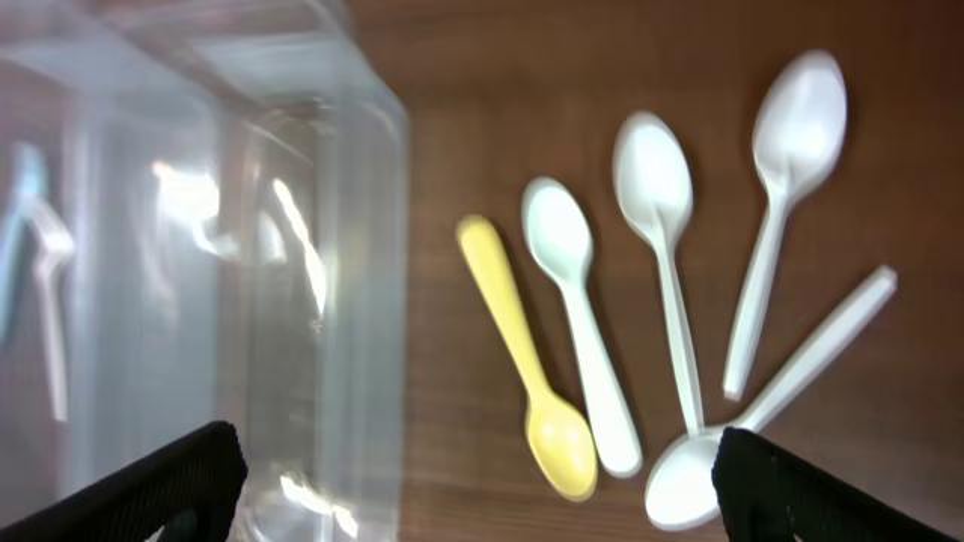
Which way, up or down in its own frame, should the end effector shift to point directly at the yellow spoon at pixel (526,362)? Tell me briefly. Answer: It's down in the gripper's frame.
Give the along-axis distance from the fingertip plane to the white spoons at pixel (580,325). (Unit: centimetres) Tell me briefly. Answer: Approx. 15.6 centimetres.
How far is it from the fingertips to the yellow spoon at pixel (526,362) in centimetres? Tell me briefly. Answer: 17.6 centimetres, roughly.
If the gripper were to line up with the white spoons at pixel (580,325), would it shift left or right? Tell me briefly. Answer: Easy: right.
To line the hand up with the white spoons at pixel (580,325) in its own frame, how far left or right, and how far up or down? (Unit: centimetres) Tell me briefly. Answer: You'd move 5.5 centimetres right and 6.6 centimetres down.
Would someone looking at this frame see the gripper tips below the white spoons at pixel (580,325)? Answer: Yes.
